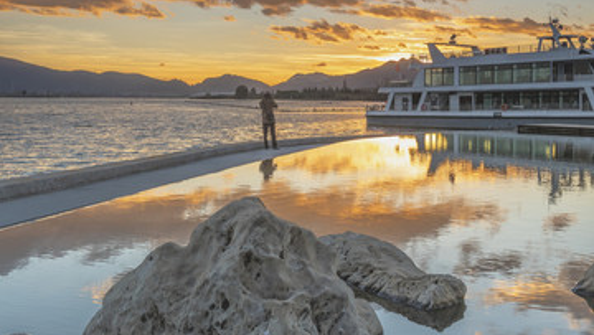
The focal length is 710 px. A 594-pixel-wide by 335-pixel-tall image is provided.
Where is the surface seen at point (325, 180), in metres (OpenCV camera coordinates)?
(0.59, 0.27, 14.61)

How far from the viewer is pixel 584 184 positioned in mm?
14192

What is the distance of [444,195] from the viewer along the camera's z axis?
12.5m

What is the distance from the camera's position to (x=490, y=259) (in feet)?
24.3

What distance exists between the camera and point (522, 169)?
17.3m

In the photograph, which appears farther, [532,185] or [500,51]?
[500,51]

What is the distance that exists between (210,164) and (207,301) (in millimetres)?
13366

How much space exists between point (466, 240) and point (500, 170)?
29.4ft

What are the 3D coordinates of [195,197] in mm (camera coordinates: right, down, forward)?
(-1695, 495, 11728)

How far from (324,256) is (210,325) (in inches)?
39.6

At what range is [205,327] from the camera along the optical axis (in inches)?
164

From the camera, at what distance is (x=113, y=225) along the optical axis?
9.10 m

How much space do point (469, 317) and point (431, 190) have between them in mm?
7904

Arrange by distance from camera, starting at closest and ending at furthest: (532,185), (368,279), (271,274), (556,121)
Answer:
(271,274) → (368,279) → (532,185) → (556,121)

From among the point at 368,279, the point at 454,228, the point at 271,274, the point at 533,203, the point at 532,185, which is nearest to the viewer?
the point at 271,274

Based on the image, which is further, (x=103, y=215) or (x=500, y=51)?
(x=500, y=51)

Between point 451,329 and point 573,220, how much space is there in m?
5.41

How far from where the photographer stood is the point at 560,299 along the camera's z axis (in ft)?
19.6

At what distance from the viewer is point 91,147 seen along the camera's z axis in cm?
4541

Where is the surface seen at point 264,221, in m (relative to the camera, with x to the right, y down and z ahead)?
(-0.21, 0.35, 4.56)

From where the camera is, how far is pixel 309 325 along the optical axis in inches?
163

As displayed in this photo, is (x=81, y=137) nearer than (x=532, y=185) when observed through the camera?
No

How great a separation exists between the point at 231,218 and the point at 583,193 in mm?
9672
